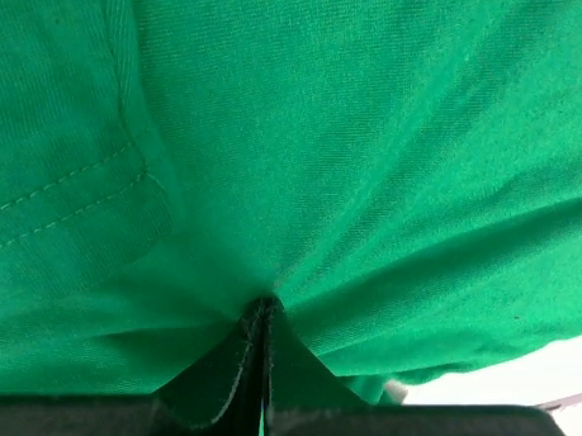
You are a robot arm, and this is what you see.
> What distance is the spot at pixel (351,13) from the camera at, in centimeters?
approximately 9.6 centimeters
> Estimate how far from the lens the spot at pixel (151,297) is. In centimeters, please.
approximately 13.1 centimeters
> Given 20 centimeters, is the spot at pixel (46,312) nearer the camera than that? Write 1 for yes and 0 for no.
1
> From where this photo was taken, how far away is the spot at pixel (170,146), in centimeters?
approximately 10.6 centimeters
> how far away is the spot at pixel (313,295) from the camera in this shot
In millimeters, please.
approximately 148 millimeters
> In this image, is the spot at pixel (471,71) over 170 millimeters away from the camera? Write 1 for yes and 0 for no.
0
